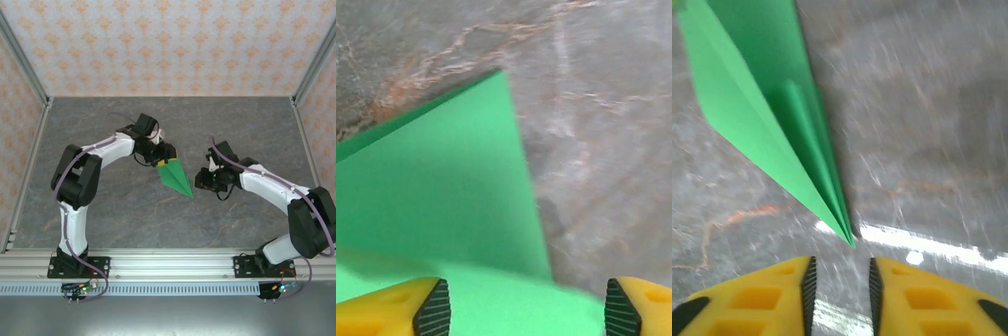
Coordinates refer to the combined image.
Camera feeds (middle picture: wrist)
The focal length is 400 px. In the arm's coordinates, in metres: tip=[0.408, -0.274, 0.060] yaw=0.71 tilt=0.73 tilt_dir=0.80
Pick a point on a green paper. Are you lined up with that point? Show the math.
Green paper: at (435, 207)
Going straight down, the gripper lands at: (434, 219)
Offset right in the image ≈ 0.001 m
Offset up in the image ≈ 0.004 m
Image right, in the arm's axes = (cos(yaw), sin(yaw)) = (cos(0.71), sin(0.71)) = (0.758, 0.652)
Image up, in the arm's axes = (-sin(yaw), cos(yaw)) = (-0.652, 0.758)
Move = offset right × image right + offset up × image up = 0.001 × (0.758, 0.652) + 0.004 × (-0.652, 0.758) = (-0.002, 0.004) m
Target = tip + move = (0.408, -0.274) + (-0.002, 0.004) = (0.406, -0.270) m
Length of the move = √((-0.002)² + 0.004²) = 0.004 m
Lined up (within 0.02 m)? 0.004 < 0.02, so yes
